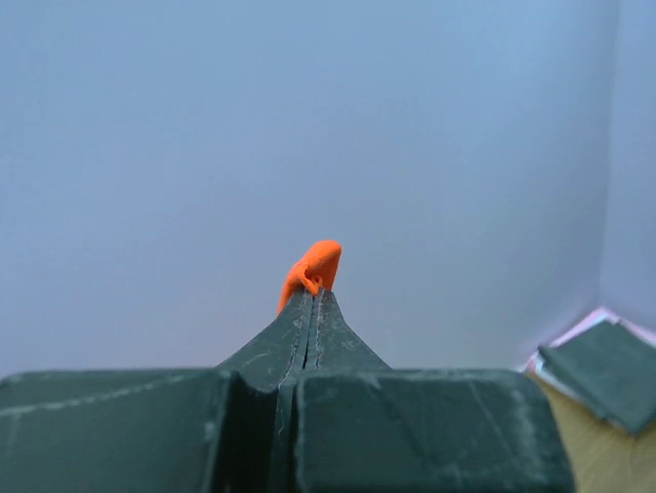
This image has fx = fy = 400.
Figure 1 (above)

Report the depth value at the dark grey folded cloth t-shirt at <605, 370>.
0.819 m
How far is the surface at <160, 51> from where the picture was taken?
0.401 m
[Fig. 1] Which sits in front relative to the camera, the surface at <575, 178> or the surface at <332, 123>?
The surface at <332, 123>
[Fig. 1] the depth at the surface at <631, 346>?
0.861 m
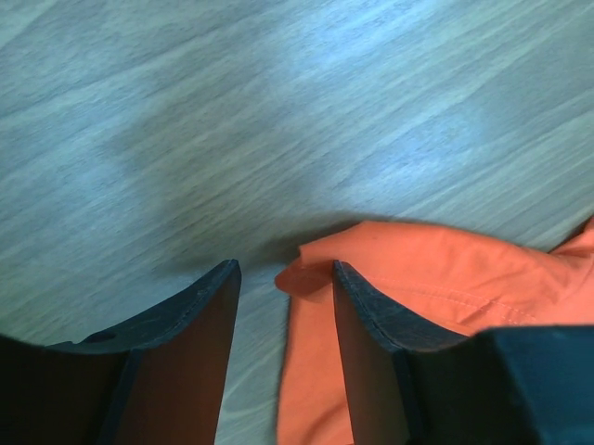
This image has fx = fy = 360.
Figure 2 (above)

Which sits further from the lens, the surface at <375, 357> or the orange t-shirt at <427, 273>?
The orange t-shirt at <427, 273>
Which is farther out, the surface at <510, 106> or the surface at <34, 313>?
The surface at <510, 106>
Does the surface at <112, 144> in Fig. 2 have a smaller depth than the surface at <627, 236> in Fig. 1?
Yes
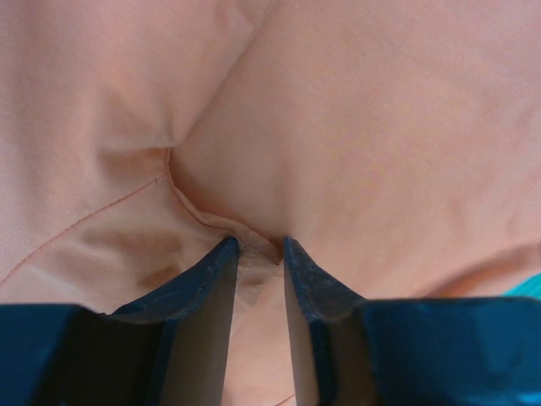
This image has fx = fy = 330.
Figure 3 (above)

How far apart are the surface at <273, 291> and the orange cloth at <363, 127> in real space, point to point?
0.091 m
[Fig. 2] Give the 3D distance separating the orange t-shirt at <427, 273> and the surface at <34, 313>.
0.178 m
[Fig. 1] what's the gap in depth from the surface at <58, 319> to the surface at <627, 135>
0.313 m
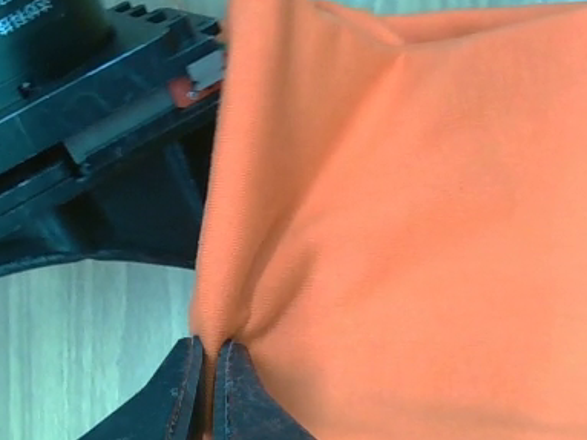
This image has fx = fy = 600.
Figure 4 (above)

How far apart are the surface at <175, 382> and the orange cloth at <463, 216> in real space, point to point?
0.123 m
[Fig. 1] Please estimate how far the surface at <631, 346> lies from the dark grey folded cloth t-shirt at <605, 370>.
0.103 m
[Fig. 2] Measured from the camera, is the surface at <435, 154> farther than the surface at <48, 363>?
Yes
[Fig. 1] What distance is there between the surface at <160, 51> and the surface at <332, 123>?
0.208 m
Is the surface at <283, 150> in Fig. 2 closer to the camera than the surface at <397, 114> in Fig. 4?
Yes
